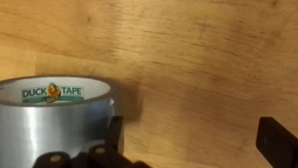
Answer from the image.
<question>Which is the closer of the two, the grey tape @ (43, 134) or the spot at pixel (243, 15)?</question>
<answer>The grey tape @ (43, 134).</answer>
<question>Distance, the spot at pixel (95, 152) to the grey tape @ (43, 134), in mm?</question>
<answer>42mm.</answer>
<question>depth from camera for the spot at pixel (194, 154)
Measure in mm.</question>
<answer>222mm.</answer>
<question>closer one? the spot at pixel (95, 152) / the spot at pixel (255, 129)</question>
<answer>The spot at pixel (95, 152).</answer>
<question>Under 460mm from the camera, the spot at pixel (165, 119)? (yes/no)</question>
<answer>Yes.</answer>
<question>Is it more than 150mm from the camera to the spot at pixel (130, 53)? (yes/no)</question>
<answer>Yes.</answer>
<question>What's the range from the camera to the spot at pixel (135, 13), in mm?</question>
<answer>201mm.</answer>
